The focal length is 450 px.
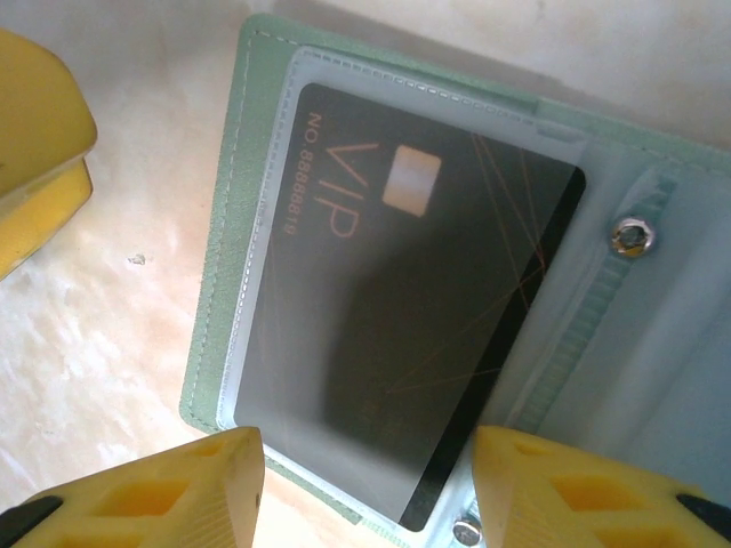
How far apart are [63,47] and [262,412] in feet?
0.389

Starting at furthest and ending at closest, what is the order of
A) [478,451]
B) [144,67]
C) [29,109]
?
[144,67] → [478,451] → [29,109]

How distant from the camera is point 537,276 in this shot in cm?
8.3

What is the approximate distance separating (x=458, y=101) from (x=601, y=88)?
2.4 centimetres

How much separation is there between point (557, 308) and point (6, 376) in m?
0.218

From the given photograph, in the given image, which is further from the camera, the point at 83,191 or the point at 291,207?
the point at 83,191

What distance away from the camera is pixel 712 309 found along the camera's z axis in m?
0.073

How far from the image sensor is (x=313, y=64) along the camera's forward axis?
95 mm

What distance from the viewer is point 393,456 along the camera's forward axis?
10.4cm

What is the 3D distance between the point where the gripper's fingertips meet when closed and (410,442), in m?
0.012

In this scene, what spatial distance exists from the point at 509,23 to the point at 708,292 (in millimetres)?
56

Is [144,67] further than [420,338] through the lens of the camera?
Yes

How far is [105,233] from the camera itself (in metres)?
0.138

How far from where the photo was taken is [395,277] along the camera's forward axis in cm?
9.5

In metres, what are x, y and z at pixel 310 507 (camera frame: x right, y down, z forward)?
(-0.016, 0.064, 0.125)

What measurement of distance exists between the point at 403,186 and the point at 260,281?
44 millimetres

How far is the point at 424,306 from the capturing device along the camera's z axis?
9.3 cm

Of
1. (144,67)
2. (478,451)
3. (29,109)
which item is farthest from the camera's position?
(144,67)

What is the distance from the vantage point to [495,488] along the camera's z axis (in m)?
0.079

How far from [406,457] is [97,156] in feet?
0.397

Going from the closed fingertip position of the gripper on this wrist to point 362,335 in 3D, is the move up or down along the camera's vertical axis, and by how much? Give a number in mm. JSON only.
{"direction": "up", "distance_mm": 23}

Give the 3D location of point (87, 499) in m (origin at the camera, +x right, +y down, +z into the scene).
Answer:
(-0.040, 0.032, 0.064)

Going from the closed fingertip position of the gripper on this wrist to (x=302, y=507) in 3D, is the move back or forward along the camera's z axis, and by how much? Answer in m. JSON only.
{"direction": "forward", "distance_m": 0.033}

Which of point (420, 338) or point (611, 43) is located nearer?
point (611, 43)

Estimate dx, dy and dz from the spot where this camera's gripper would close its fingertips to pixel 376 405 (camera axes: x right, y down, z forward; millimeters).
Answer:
(2, -6, 10)

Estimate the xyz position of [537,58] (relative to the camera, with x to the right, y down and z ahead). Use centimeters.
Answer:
(2.9, -3.8, 7.6)

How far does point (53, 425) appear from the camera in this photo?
0.590 ft
